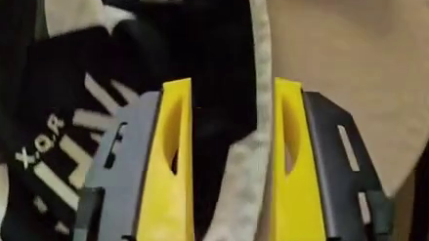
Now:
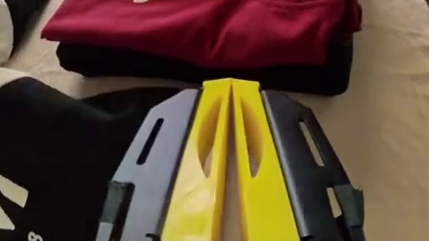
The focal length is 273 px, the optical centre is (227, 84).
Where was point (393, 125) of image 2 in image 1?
[401, 6]
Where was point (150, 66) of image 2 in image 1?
out of view
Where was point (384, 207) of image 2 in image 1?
[394, 43]
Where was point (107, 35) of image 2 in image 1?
out of view
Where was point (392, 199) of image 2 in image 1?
[399, 41]
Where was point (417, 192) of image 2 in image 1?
[413, 42]
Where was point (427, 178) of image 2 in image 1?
[419, 36]
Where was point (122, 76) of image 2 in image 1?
out of view
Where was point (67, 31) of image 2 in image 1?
out of view
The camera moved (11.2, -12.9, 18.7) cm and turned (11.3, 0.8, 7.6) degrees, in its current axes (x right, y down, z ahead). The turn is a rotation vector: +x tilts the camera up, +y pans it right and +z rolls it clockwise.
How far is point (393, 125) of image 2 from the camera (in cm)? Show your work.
In image 1: (401, 6)
Lens distortion: too large to triangulate
Estimated depth ≈ 23.9 cm
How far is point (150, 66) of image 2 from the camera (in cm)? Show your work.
In image 1: out of view, so can't triangulate
Estimated depth ≈ 27.8 cm
